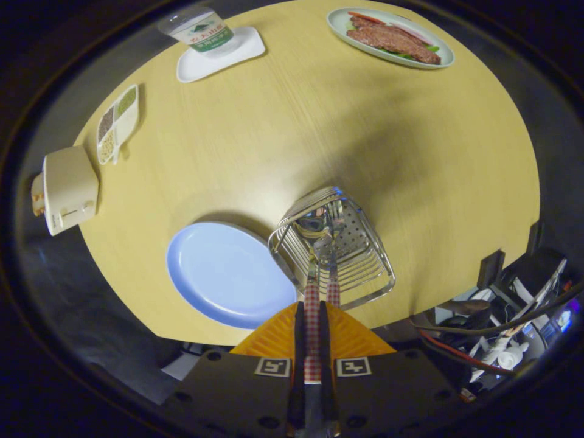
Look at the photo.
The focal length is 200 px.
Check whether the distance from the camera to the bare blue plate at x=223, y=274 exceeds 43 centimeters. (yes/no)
No
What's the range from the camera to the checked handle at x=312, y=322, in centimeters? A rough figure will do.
11 centimeters
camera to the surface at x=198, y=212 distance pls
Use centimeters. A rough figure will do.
26 centimeters
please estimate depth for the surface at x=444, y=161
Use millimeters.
198 millimeters
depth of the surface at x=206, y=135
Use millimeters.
231 millimeters
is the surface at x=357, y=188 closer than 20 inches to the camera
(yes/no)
Yes
